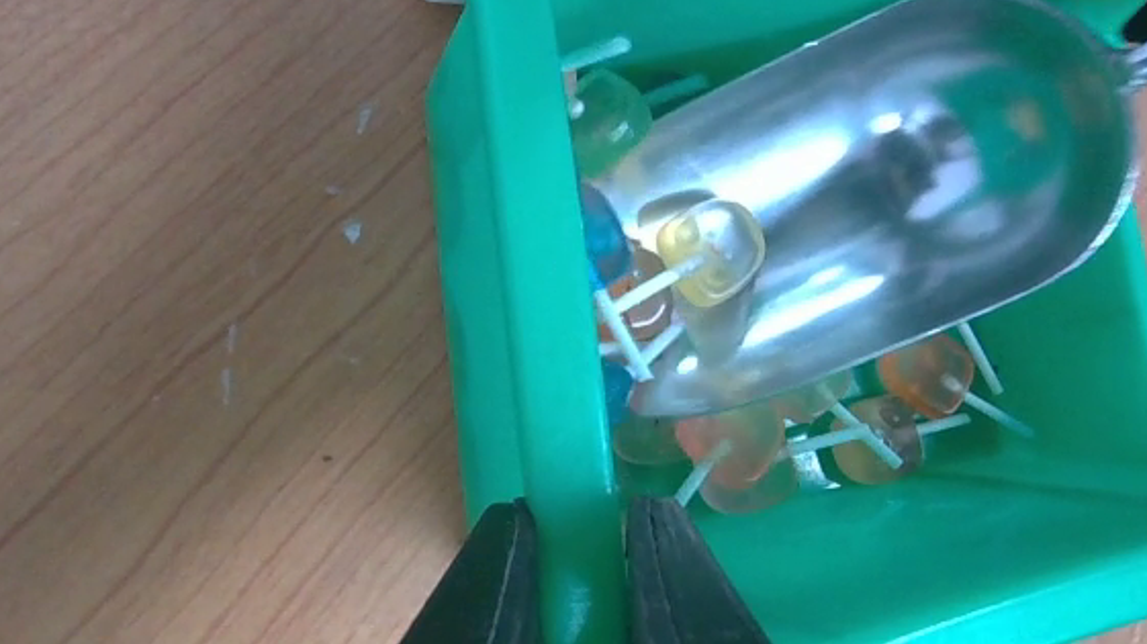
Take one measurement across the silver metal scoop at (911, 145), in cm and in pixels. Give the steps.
True size ~ 5.9 cm
Edge pixels: (861, 20), (979, 314)
Size in the image = sqrt((979 - 861)**2 + (314 - 20)**2) = 317 px
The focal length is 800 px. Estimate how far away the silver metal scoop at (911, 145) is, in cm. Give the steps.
Distance from the camera = focal length * true size / size in the image = 800 * 5.9 / 317 = 14.9 cm
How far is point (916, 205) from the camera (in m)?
0.146
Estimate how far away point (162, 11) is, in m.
0.157
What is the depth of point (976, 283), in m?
0.144
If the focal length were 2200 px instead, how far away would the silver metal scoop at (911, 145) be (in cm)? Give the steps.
Distance from the camera = focal length * true size / size in the image = 2200 * 5.9 / 317 = 40.9 cm
